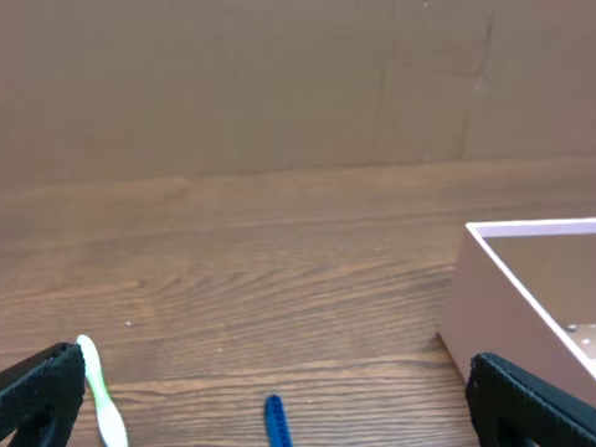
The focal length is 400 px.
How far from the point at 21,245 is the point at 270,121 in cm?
35.0

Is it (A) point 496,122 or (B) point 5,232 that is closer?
(B) point 5,232

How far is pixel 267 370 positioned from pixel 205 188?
1.087 feet

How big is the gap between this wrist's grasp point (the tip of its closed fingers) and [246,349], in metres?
0.23

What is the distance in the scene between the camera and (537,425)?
0.241 feet

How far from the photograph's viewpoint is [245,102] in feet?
1.82

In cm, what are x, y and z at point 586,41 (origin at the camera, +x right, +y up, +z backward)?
(41.1, 26.0, -59.5)

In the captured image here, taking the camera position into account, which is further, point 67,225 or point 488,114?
point 488,114

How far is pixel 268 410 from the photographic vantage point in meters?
0.26

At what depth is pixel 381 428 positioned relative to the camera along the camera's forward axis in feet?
0.85

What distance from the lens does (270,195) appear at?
54.9 centimetres

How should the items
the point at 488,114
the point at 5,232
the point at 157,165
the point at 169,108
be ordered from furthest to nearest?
the point at 488,114 > the point at 157,165 > the point at 169,108 > the point at 5,232

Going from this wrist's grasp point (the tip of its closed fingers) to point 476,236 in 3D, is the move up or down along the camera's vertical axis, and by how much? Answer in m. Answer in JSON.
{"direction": "up", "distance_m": 0.025}

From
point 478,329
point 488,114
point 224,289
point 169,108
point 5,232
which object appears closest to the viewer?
point 478,329

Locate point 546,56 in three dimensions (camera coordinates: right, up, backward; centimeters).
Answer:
(35.6, 24.0, -59.6)

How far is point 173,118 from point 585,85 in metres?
0.61

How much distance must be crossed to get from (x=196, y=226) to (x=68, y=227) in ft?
0.51

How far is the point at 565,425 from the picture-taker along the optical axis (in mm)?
67

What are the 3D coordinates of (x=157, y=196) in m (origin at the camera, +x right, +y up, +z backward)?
(-0.194, 0.037, -0.543)

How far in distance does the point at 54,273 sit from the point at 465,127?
590 mm

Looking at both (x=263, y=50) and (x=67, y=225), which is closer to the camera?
(x=67, y=225)

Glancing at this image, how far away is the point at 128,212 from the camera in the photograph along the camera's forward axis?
504 mm

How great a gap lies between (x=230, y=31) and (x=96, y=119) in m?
0.22

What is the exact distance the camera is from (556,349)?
0.20 meters

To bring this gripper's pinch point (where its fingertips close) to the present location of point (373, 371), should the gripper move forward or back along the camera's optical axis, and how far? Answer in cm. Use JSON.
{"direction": "forward", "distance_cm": 20.4}

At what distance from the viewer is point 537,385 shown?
0.08 meters

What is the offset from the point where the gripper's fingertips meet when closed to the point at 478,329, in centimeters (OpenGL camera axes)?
(12.4, -3.5, -17.4)
